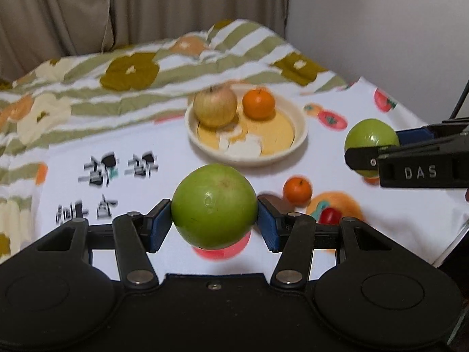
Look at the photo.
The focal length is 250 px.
- If this photo were mirrored horizontally, would the small mandarin at (297, 190) appear to the right or left of the green apple?
A) right B) left
- B) left
- If crop_x is updated from the small mandarin at (297, 190)'s center x to the green apple's center x, does the crop move toward the left or right?
A) left B) right
- A) left
- If the arm drove the camera straight at either of the small mandarin at (297, 190) or the green apple at the same speed, which would leave less time to stop before impact?
A) the small mandarin B) the green apple
- B) the green apple
